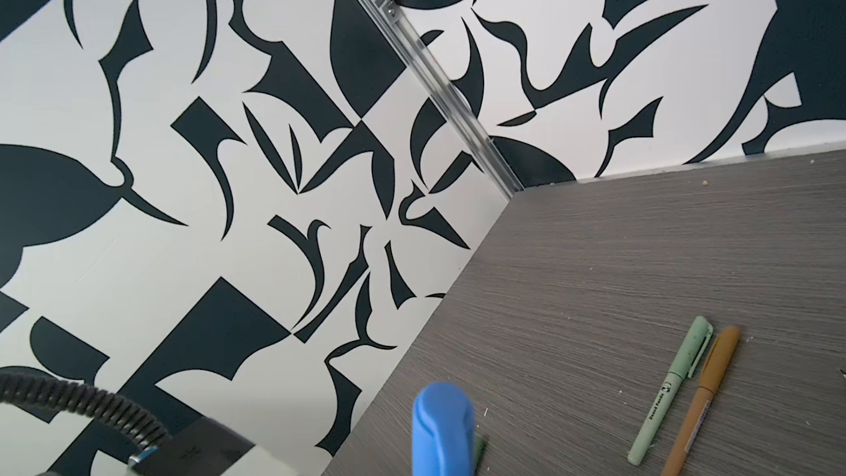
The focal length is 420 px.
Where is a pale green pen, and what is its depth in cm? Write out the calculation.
Location: (699, 334)
Edges: (633, 464), (707, 320)
Apparent span = √((707 - 633)² + (464 - 320)²) = 162 px
Physical span ≈ 13.6 cm
Distance from the camera = focal length · physical span / apparent span = 420 · 13.6 / 162 = 35.3 cm
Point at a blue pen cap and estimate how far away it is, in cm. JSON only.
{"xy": [442, 411], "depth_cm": 8.2}
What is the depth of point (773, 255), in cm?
37.8
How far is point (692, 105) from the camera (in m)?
0.505
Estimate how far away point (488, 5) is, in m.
0.586
